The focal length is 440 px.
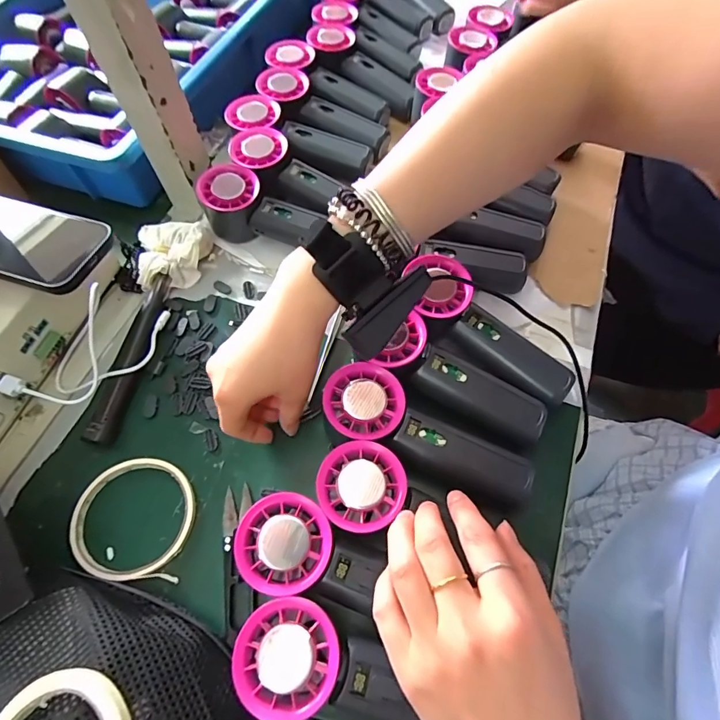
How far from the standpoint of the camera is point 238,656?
239 mm

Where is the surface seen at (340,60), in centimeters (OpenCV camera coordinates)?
(-2.4, -35.6, 51.8)

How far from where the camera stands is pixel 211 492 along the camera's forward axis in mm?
333

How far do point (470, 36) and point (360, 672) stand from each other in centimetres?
63.3

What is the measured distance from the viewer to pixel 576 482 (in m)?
0.433

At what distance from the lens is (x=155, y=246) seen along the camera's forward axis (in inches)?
16.46

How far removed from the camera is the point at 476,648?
183 millimetres

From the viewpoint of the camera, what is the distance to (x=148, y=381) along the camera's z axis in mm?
374

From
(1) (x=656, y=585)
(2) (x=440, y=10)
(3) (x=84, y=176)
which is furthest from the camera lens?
(2) (x=440, y=10)

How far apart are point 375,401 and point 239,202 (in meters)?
0.239

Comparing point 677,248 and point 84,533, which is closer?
point 84,533

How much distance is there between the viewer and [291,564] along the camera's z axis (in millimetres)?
259

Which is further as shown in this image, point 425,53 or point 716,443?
point 425,53

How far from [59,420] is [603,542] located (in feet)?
1.509

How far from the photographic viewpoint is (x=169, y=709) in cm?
23.5

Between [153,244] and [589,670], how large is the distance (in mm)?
505

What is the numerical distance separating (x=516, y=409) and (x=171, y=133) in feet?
1.256

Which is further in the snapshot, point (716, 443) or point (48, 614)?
point (716, 443)

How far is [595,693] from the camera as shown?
12.08 inches

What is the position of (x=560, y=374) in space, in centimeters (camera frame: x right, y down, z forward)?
(15.6, 1.1, 34.0)

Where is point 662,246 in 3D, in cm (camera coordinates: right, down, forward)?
(37.6, -14.2, 54.3)

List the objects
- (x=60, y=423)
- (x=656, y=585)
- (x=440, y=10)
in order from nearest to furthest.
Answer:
(x=656, y=585), (x=60, y=423), (x=440, y=10)

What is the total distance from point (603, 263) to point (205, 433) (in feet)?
1.300
